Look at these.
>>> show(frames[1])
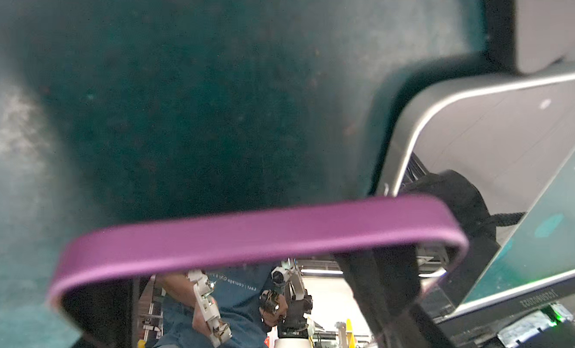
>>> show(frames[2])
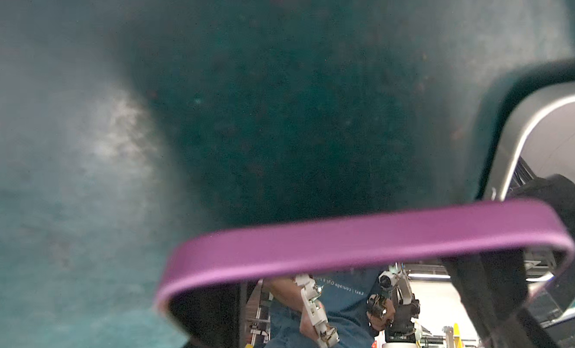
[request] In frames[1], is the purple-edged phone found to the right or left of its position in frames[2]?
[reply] Left
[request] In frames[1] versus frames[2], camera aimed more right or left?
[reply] Right
